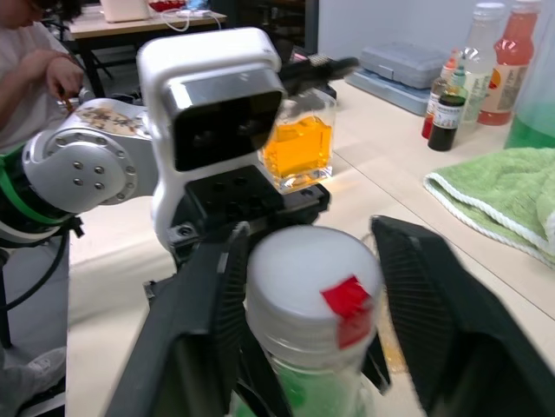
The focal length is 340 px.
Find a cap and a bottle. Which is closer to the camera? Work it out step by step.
Cap: pixel (299, 262), depth: about 9.7 cm
Bottle: pixel (440, 84), depth: about 53.0 cm
Depths: 9.7 < 53.0
Closer to the camera: cap
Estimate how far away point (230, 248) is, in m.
0.076
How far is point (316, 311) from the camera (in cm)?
8.4
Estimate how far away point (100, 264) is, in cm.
35.7
